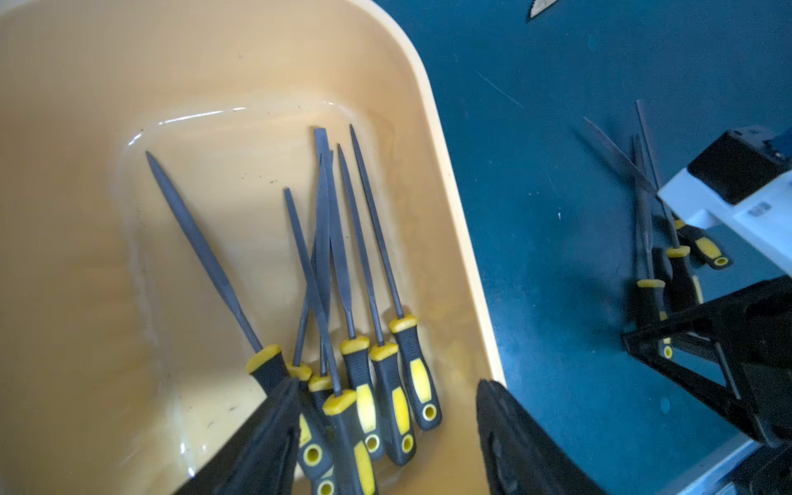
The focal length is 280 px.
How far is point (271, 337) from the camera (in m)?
0.153
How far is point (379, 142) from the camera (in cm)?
16.8
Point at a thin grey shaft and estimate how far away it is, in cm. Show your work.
Location: (356, 145)
Edges: (350, 124), (400, 318)
Size in pixels = sqrt((400 - 350)^2 + (318 - 124)^2) = 200 px
Physical size: about 11.5 cm
Distance from the camera = focal length * physical size / size in pixels = 280 * 11.5 / 200 = 16.1 cm
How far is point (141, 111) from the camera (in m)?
0.139
